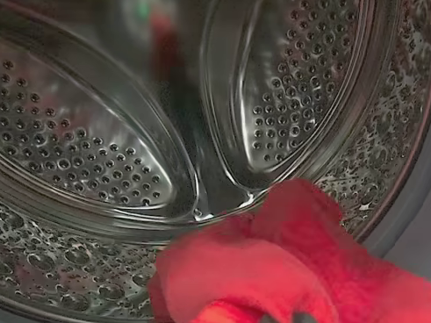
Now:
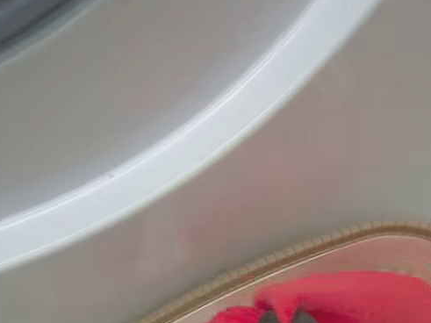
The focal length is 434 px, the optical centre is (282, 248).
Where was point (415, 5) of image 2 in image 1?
out of view
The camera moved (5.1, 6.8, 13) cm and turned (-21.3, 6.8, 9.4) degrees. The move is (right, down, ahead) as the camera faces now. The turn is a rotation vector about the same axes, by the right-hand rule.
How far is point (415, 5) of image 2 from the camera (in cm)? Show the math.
In image 1: out of view, so can't triangulate
Estimated depth: about 17.3 cm
